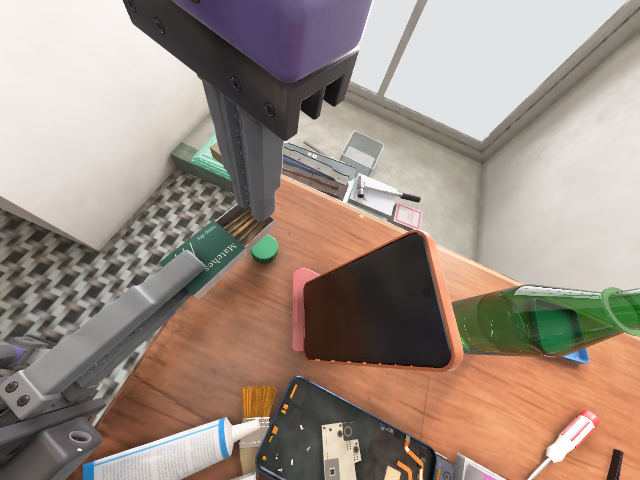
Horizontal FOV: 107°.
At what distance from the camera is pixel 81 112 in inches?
26.70

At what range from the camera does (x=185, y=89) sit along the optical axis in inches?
39.29

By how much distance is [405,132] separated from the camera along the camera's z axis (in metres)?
1.45

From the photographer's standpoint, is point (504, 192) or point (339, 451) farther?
point (504, 192)

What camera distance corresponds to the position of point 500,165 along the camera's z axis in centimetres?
129.0

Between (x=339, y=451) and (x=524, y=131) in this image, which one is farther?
(x=524, y=131)

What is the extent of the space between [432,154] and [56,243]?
1.85m

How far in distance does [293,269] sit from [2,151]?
2.669 ft

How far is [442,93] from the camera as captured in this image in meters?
1.27

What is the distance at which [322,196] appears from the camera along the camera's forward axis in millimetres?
337

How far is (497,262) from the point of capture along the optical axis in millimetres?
1016

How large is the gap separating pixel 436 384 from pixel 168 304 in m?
0.28

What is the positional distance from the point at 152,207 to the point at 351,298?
117.2 centimetres

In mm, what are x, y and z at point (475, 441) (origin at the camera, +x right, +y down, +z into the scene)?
(164, 212, 248)

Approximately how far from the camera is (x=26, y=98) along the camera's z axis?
1.840 feet

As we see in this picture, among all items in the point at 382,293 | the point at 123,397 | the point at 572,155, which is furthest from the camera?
the point at 572,155

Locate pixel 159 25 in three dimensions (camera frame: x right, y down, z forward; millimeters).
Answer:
(-56, -75, 82)

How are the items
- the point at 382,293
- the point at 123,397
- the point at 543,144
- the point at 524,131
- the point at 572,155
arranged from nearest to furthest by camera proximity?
the point at 382,293
the point at 123,397
the point at 572,155
the point at 543,144
the point at 524,131

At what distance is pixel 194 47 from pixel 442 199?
140.3 cm

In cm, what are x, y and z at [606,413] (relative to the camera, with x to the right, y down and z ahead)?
(35.1, 21.3, 28.8)

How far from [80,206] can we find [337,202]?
0.95 metres

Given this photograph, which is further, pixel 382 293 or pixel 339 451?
pixel 339 451

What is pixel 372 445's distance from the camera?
8.77 inches
